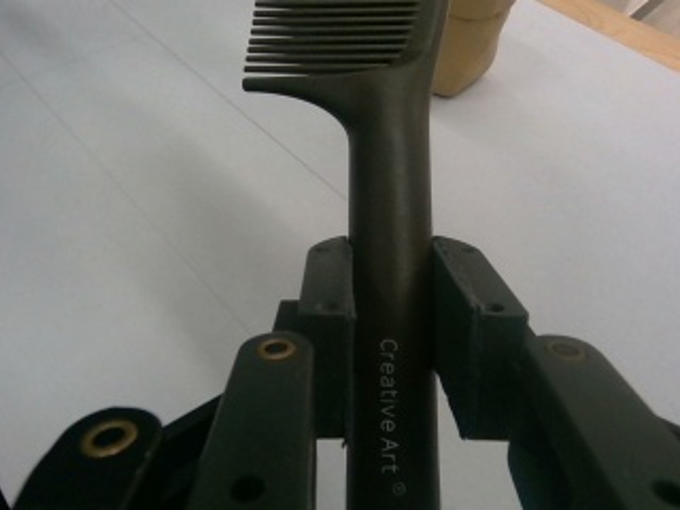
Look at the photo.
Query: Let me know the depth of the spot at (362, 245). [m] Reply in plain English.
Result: From the viewpoint of this photo, the spot at (362, 245) is 0.091 m away.
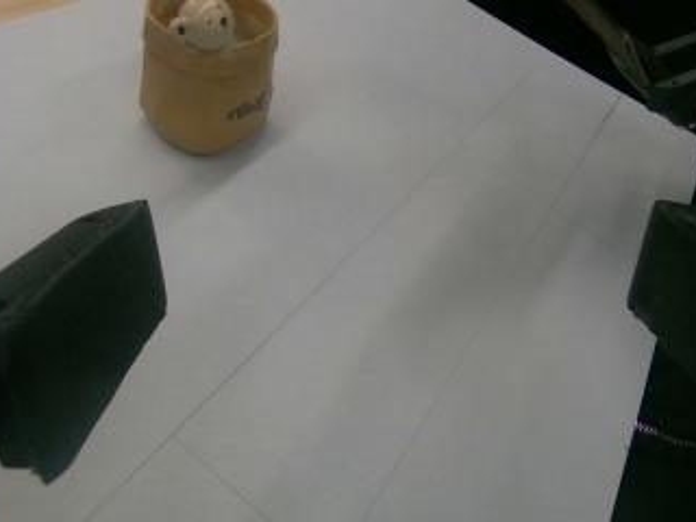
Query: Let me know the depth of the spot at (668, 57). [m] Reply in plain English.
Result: From the viewpoint of this photo, the spot at (668, 57) is 0.284 m away.
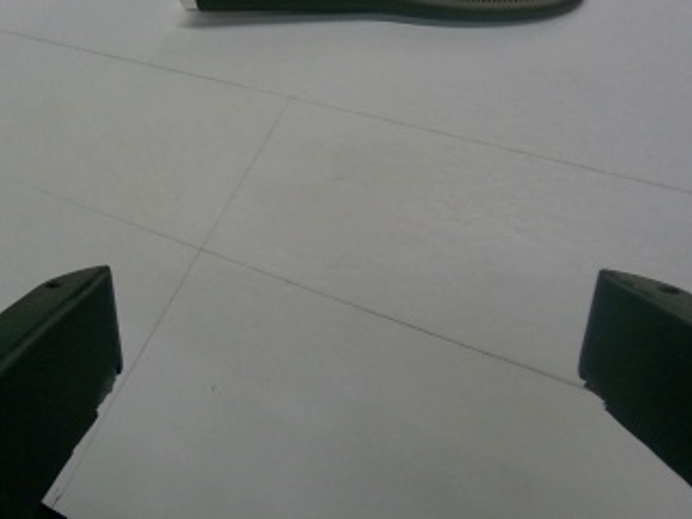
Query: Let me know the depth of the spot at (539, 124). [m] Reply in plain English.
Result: From the viewpoint of this photo, the spot at (539, 124) is 0.221 m away.
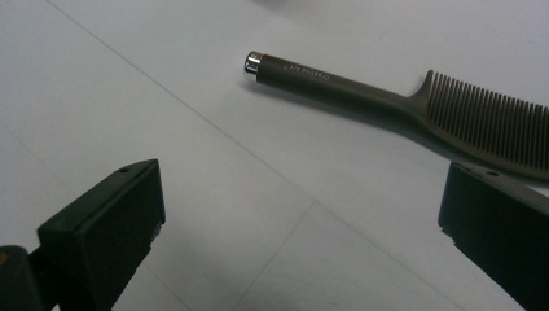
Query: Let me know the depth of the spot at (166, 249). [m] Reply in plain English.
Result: From the viewpoint of this photo, the spot at (166, 249) is 0.169 m away.
